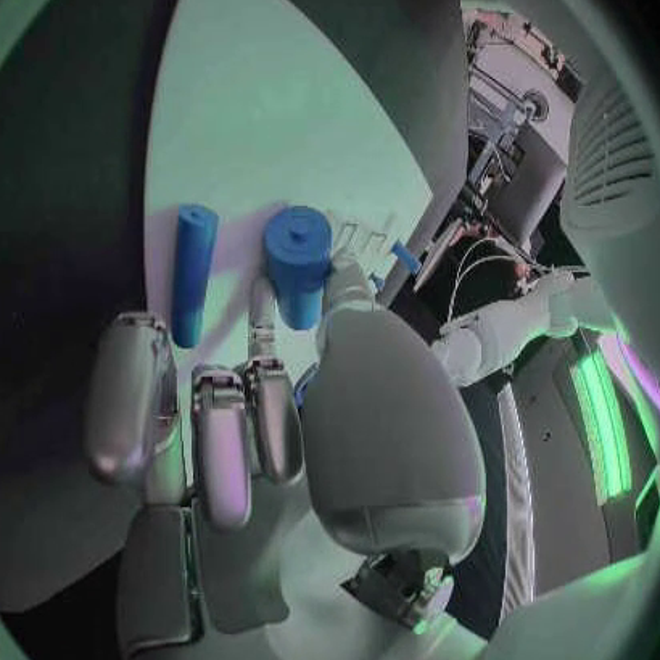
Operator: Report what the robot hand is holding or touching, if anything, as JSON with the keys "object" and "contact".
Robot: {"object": "wide blue cylinder with a small knob on top", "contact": "appears to be between the thumb and a fingertip"}
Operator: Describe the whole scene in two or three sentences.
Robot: A grey, jointed robot hand reaches over a pale, green-tinted surface where blue cylindrical objects stand, one slim and one wider, with small clear and blue pieces beside them. On the right are another pale robotic limb, a glowing green light strip and a dark area with cables and mechanical equipment. The view is a round, fisheye-style image with dark edges.
Operator: Does the camera see point column 229, row 240 at a greater distance than point column 358, row 158? Write 1 for yes and 0 for no.
Robot: 0
Operator: Depth of point column 398, row 189 from the viewer, in centimeters?
Robot: 19.9 cm.
Operator: what depth is the slim blue rod near column 192, row 272 at
Measure in centimeters.
Robot: 6.9 cm.
Operator: I'm trying to figure out if point column 258, row 150 or point column 155, row 208 is closer to the camera. Which?
Robot: Point column 155, row 208.
